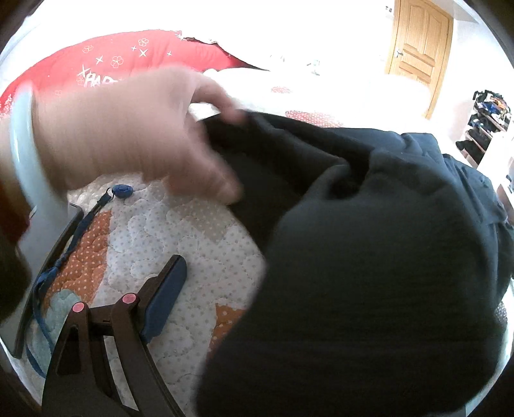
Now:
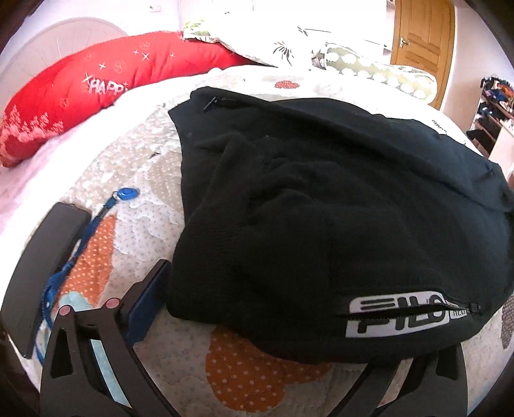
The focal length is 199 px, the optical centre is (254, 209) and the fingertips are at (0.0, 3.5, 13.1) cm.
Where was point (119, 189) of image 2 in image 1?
[114, 186]
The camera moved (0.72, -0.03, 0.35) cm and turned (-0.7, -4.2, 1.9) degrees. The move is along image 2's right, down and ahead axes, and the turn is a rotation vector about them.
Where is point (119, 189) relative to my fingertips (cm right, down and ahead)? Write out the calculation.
Same point in image 1: (114, 186)
Lens distortion: too large to triangulate
Estimated depth ≈ 14.3 cm
Right of the camera ≈ -11.7 cm
Down from the camera ≈ -1.7 cm
From the fingertips = (right, down, depth) − fingertips = (-11.7, -1.7, 14.3) − (0.0, 3.5, 13.1) = (-11.7, -5.2, 1.2) cm
If I closed now, would that point be between the fingertips? no
